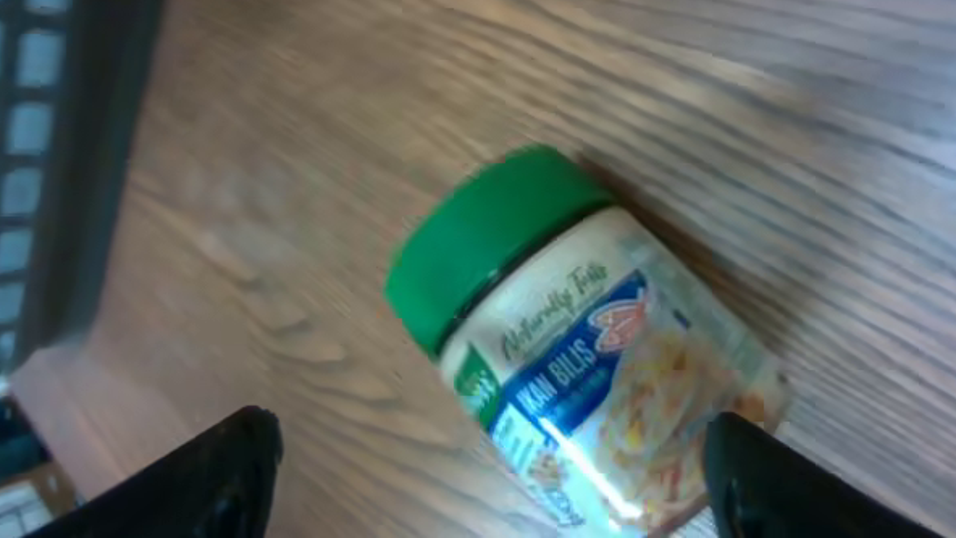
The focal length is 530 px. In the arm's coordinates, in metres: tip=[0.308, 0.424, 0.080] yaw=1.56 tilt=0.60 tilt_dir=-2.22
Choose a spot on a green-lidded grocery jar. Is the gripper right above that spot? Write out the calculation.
Green-lidded grocery jar: pixel (587, 359)
Spot straight below the gripper: (545, 401)
Gap right in the image ≈ 0.008 m
Gap up in the image ≈ 0.009 m
Image right, in the arm's axes = (cos(yaw), sin(yaw)) = (cos(1.56), sin(1.56)) = (0.011, 1.000)
Image up, in the arm's axes = (-sin(yaw), cos(yaw)) = (-1.000, 0.011)
Move = gap right × image right + gap up × image up = 0.008 × (0.011, 1.000) + 0.009 × (-1.000, 0.011) = (-0.009, 0.008) m
Target = tip + move = (0.308, 0.424) + (-0.009, 0.008) = (0.299, 0.432) m
Length of the move = √((-0.009)² + 0.008²) = 0.012 m
Lined up (within 0.02 m)? 0.012 < 0.02, so yes
